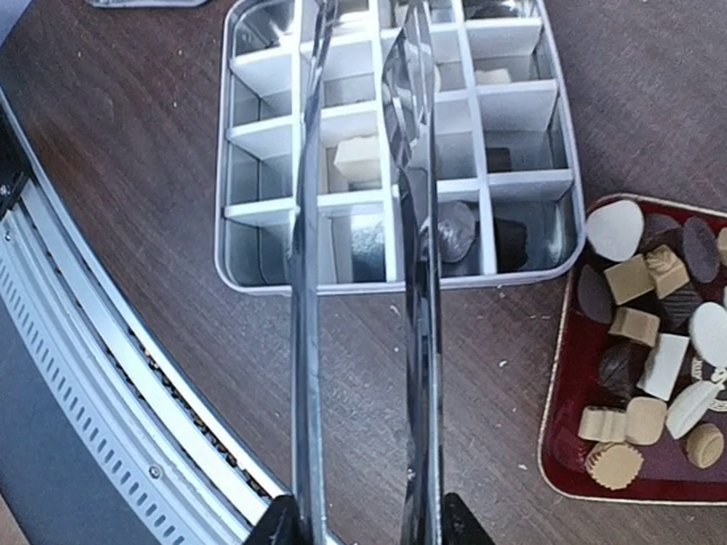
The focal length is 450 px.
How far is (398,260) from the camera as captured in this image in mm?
207

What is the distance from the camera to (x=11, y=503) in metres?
0.336

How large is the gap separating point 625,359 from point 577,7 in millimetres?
224

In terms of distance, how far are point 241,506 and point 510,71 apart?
1.085 feet

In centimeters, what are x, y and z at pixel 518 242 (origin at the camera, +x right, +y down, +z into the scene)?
(7.6, -1.5, 21.1)

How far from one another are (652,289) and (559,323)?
57 mm

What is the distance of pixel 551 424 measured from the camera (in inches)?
8.67

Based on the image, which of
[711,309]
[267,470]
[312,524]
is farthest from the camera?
[267,470]

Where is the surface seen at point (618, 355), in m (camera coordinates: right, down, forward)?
(0.132, 0.043, 0.202)

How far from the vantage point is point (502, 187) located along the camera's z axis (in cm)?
20.0

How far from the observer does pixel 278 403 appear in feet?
0.887

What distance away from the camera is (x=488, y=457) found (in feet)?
0.779

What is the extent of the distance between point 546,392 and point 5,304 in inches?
18.59

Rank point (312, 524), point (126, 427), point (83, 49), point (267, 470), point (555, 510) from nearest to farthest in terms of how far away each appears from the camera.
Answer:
1. point (312, 524)
2. point (555, 510)
3. point (267, 470)
4. point (126, 427)
5. point (83, 49)

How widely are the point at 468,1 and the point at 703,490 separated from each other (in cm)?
33.2

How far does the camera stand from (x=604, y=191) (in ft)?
0.755

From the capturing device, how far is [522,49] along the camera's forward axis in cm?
22.1

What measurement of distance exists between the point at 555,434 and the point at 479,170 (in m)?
0.151

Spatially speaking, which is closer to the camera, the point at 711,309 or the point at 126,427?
the point at 711,309

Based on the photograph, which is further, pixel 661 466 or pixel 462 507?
pixel 661 466

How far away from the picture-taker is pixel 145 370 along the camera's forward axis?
11.71 inches

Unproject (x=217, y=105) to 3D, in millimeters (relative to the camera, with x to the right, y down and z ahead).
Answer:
(-105, -120, 295)

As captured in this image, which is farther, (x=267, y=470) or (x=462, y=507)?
(x=267, y=470)
